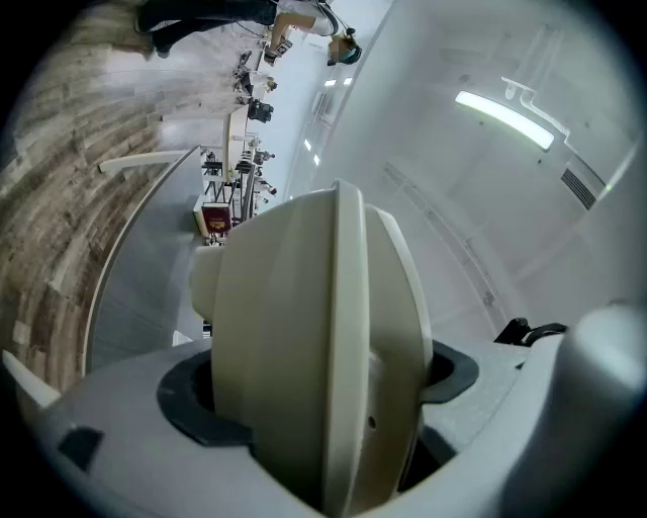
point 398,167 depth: 247 cm
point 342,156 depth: 247 cm
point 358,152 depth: 244 cm
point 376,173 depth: 286 cm
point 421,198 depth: 216 cm
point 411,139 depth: 212 cm
